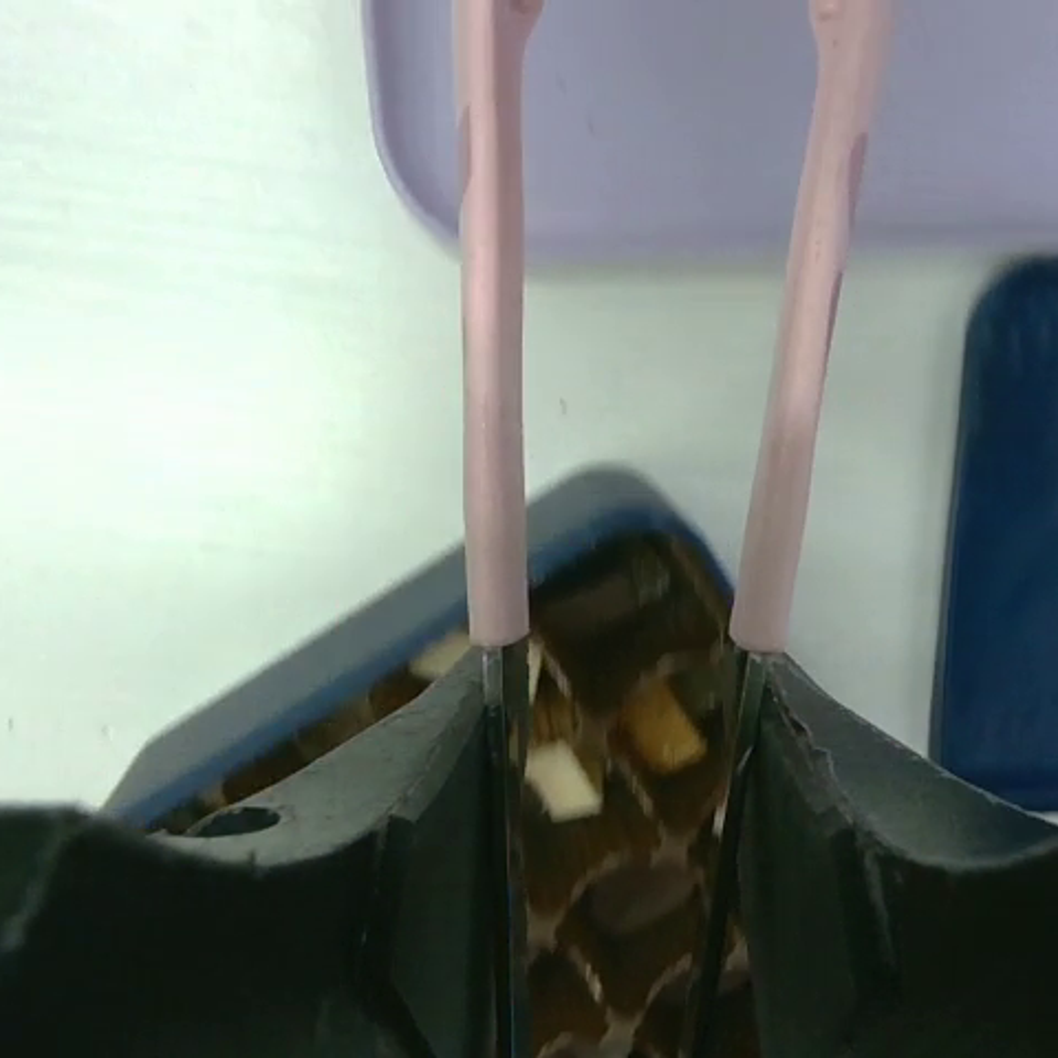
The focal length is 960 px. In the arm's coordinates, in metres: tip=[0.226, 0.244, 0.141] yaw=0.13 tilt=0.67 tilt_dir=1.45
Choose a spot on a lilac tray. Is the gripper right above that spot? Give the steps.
Lilac tray: pixel (1045, 133)
Going straight down, the gripper lands at: (550, 502)
Error right in the picture ≈ 0.148 m
Error up in the picture ≈ 0.099 m
Picture right, in the arm's axes = (cos(yaw), sin(yaw)) = (cos(0.13), sin(0.13)) = (0.992, 0.130)
Picture up, in the arm's axes = (-sin(yaw), cos(yaw)) = (-0.130, 0.992)
Move = error right × picture right + error up × picture up = 0.148 × (0.992, 0.130) + 0.099 × (-0.130, 0.992) = (0.134, 0.117) m
Target = tip + move = (0.226, 0.244) + (0.134, 0.117) = (0.360, 0.361) m
Distance to move = √(0.134² + 0.117²) = 0.178 m
Lined up (within 0.02 m)? 0.178 ≥ 0.02, so no
